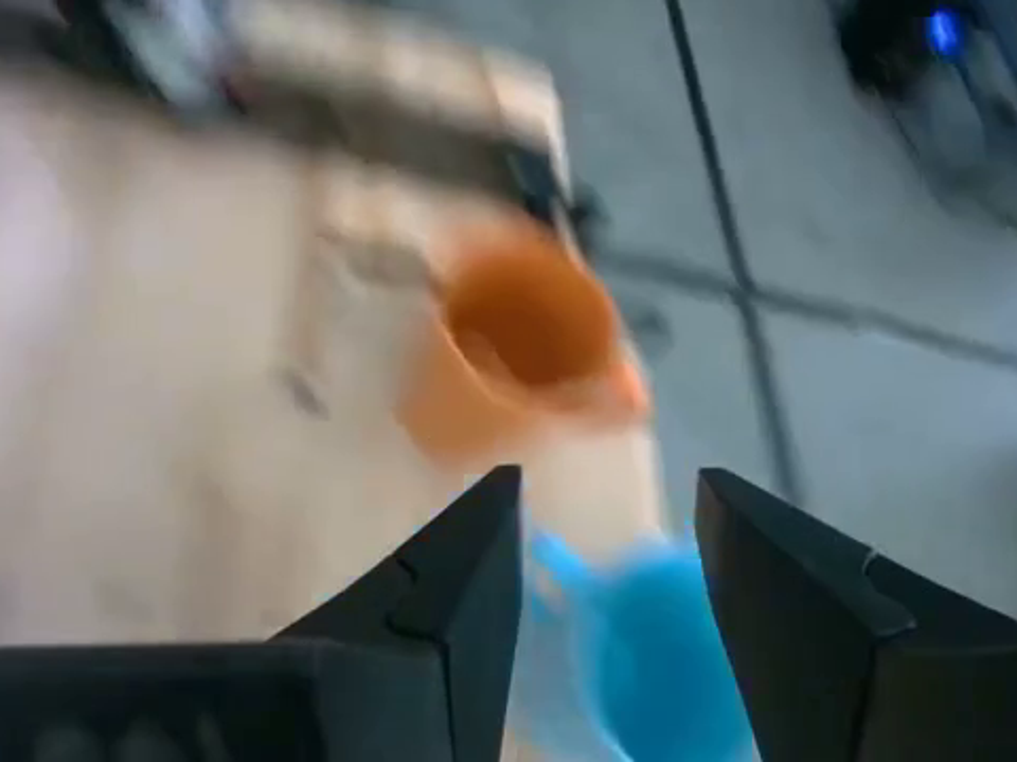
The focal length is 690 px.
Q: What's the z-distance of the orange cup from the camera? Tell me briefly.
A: I'd estimate 34.0 centimeters.
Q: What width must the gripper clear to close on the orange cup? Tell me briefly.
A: Best guess: 9.7 centimeters.
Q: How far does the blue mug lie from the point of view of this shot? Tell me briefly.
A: 28.5 centimeters.
